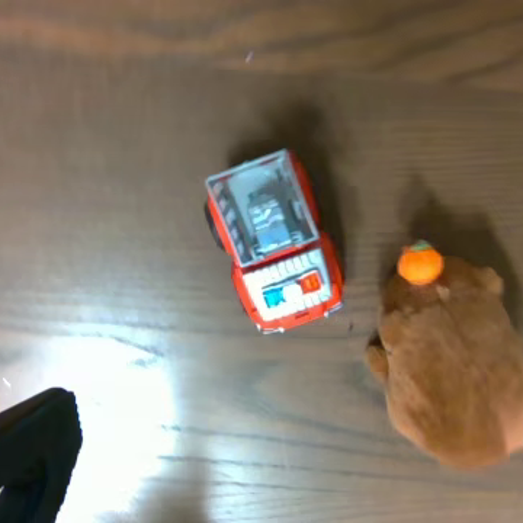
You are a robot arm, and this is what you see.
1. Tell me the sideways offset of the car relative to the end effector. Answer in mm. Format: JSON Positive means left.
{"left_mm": 17}
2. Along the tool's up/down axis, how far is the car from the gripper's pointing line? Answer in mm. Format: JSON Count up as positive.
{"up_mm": 2}
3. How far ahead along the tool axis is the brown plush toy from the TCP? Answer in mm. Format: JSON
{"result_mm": 122}
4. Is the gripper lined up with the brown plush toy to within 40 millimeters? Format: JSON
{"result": false}
